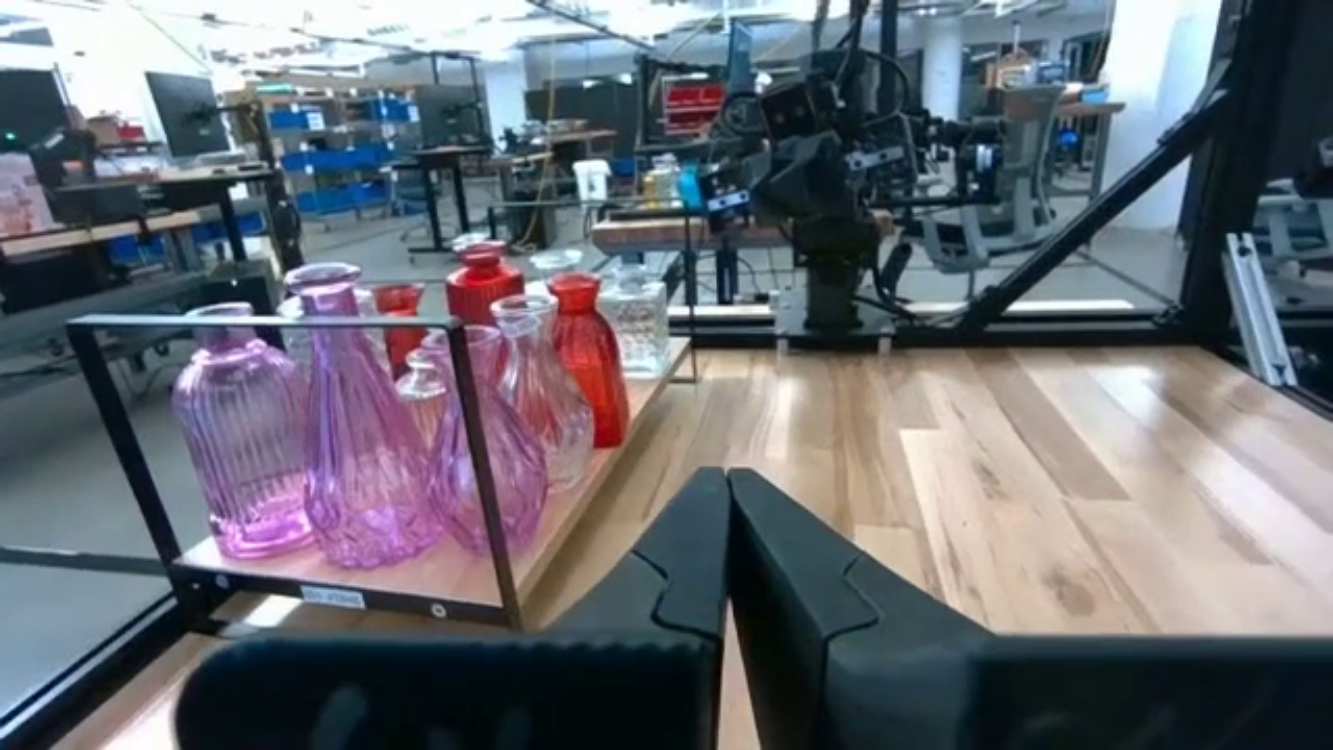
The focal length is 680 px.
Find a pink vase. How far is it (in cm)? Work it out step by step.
Pixel: (371, 517)
Edges: (307, 455), (417, 431)
Size in pixels = sqrt((417 - 307)^2 + (455 - 431)^2) = 113 px
Actual size ≈ 5.4 cm
Distance = focal length * actual size / size in pixels = 680 * 5.4 / 113 = 32.5 cm
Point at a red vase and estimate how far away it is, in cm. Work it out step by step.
Pixel: (580, 334)
Edges: (565, 274), (613, 444)
Size in pixels = sqrt((613 - 565)^2 + (444 - 274)^2) = 177 px
Actual size ≈ 11.5 cm
Distance = focal length * actual size / size in pixels = 680 * 11.5 / 177 = 44.2 cm
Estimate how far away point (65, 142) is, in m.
2.90
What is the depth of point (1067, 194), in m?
5.17
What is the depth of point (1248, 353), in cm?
60.2
